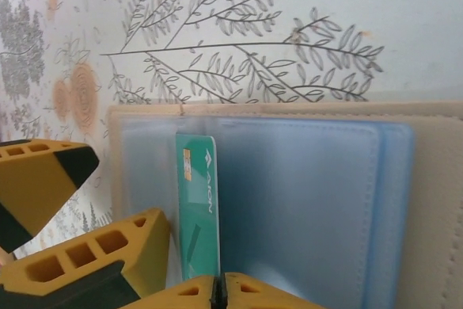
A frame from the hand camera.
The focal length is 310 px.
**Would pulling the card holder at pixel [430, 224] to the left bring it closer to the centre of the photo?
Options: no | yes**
yes

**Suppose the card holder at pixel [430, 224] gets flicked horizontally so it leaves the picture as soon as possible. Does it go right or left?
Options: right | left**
right

